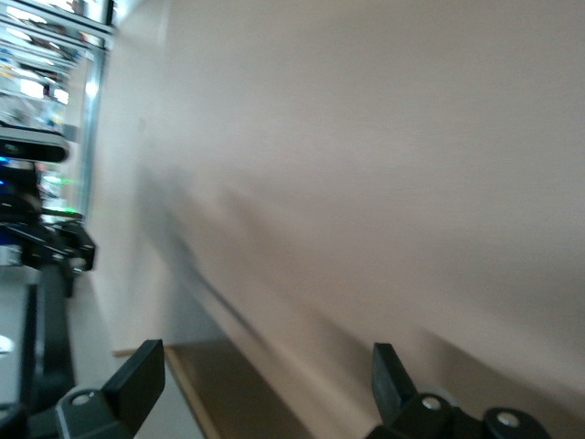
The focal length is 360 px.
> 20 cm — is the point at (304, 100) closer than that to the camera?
No.
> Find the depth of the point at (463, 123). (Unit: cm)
Looks like 16 cm.
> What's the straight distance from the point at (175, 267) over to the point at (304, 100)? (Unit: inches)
The distance is about 12 in.
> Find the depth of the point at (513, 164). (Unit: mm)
Around 145 mm.
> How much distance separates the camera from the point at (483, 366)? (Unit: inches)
About 6 in from the camera.
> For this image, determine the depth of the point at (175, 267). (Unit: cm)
Maybe 48 cm.
